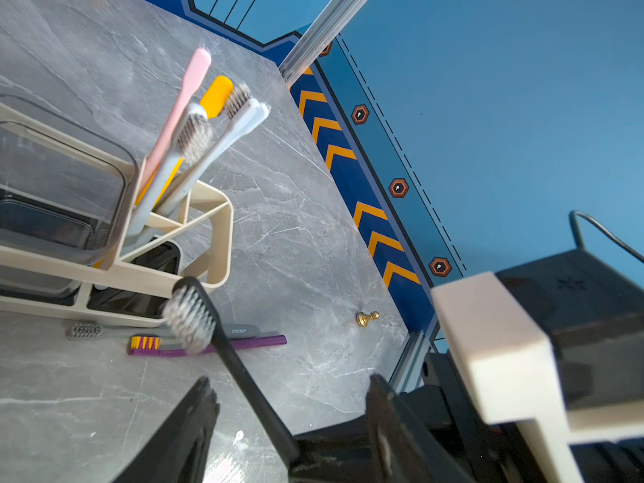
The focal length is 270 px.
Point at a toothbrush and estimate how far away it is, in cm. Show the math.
Location: (200, 62)
Edges: (143, 187), (205, 50)
Size in the image = sqrt((205 - 143)**2 + (187 - 50)**2) = 150 px
Physical size ~ 8.4 cm
Distance = focal length * physical size / size in the image = 270 * 8.4 / 150 = 15.1 cm
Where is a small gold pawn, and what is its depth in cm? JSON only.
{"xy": [363, 317], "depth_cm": 49.6}
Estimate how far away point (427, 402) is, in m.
0.135
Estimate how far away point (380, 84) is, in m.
0.639
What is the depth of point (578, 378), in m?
0.068
